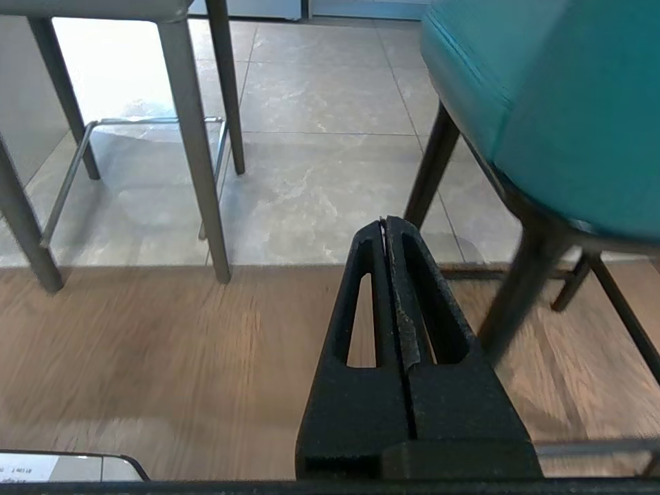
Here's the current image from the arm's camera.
Operator: From the surface at (414, 71), how far is the surface at (441, 245)?
Robot: 115 cm
Operator: Range to the surface at (414, 71)?
Robot: 198 cm
Operator: Checking: how far is the surface at (69, 407) from my camera right now?
Robot: 80 cm
Operator: How much distance separates the camera from the surface at (441, 245)?
Robot: 114 cm
